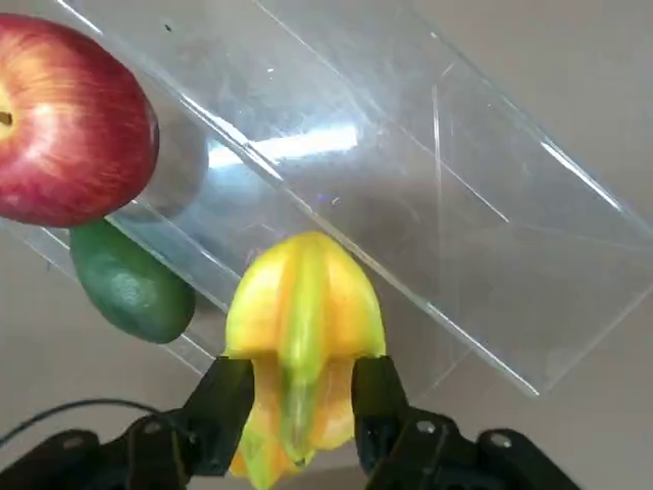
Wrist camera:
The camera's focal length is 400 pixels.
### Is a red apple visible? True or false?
True

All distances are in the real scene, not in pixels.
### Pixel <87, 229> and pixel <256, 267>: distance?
13.6 centimeters

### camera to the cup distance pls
Not visible

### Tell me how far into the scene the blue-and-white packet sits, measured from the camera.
Not in the image

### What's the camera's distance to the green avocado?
22.5 centimeters

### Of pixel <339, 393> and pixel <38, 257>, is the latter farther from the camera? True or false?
True

